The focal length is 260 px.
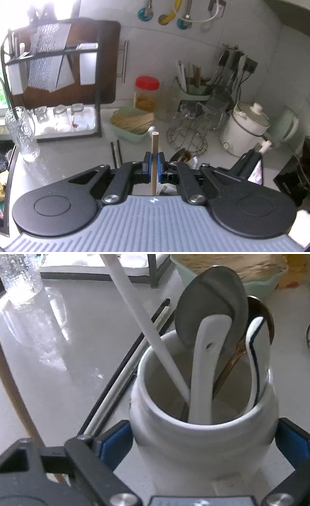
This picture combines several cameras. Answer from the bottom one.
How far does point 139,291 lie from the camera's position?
15.69 inches

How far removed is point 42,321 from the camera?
15.09 inches

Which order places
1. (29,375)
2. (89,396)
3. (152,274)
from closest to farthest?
1. (89,396)
2. (29,375)
3. (152,274)

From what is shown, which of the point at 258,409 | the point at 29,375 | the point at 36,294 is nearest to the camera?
the point at 258,409

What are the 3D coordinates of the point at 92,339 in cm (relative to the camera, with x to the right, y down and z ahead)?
(-8.3, -5.1, 34.0)

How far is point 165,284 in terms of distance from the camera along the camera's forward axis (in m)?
0.405

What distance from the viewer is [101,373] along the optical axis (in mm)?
302

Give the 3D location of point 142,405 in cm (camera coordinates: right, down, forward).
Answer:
(-0.5, 1.0, 11.1)

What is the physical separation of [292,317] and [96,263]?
0.349 m

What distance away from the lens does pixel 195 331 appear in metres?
0.101

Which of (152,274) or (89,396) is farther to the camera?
(152,274)

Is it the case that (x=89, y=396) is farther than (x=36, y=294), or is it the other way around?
(x=36, y=294)

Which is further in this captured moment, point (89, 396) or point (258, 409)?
point (89, 396)

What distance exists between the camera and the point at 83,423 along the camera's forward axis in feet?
0.858

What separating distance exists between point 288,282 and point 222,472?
0.373 m

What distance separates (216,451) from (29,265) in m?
0.456

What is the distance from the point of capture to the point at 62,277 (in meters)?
0.458

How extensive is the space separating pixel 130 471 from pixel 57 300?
32.2 centimetres

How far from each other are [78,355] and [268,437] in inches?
10.49

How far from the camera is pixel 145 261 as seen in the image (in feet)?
1.454

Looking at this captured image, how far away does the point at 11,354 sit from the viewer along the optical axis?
345 mm

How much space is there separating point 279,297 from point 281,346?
11.4cm

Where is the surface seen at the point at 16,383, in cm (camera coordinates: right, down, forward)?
(-17.8, 0.8, 30.9)
